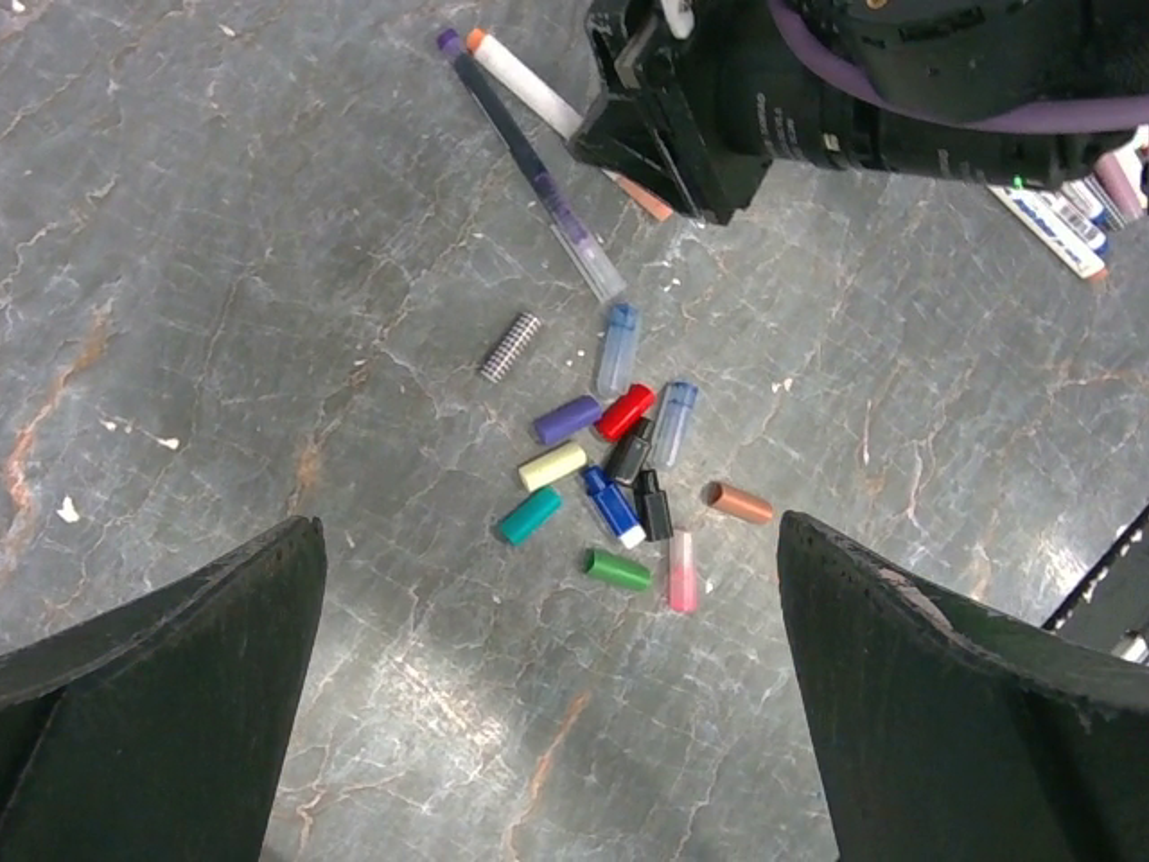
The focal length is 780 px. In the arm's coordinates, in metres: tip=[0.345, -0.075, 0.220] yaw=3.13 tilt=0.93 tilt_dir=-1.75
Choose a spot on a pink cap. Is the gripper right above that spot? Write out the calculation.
Pink cap: pixel (681, 566)
Spot straight below the gripper: (454, 487)
Gap right in the image ≈ 0.107 m
Gap up in the image ≈ -0.040 m
Image right, in the arm's axes = (cos(yaw), sin(yaw)) = (cos(3.13), sin(3.13)) = (-1.000, 0.012)
Image up, in the arm's axes = (-sin(yaw), cos(yaw)) = (-0.012, -1.000)
Move = gap right × image right + gap up × image up = 0.107 × (-1.000, 0.012) + (-0.040) × (-0.012, -1.000) = (-0.107, 0.041) m
New position = tip + move = (0.345, -0.075) + (-0.107, 0.041) = (0.238, -0.034) m
Length of the move = √((-0.107)² + 0.041²) = 0.115 m
Lined up (within 0.02 m)? 0.115 ≥ 0.02, so no
